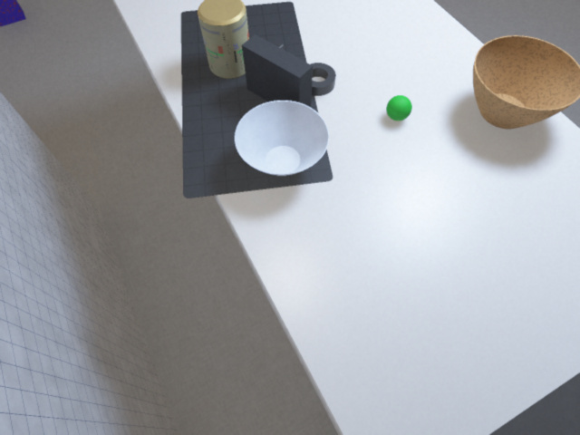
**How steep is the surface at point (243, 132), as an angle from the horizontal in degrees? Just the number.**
58

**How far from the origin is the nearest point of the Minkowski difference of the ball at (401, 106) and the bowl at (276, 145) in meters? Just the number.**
0.123

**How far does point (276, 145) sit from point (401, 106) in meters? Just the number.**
0.200

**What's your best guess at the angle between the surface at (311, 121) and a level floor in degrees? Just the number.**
57

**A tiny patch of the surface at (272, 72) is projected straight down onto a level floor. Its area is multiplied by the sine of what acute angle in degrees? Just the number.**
0

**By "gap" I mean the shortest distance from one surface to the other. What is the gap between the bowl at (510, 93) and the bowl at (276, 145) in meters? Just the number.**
0.229

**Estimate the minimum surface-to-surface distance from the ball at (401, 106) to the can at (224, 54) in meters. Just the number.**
0.245

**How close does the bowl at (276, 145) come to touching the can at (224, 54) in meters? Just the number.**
0.127

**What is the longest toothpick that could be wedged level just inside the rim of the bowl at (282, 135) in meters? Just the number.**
0.128

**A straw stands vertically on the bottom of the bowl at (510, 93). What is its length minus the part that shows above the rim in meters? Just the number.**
0.081

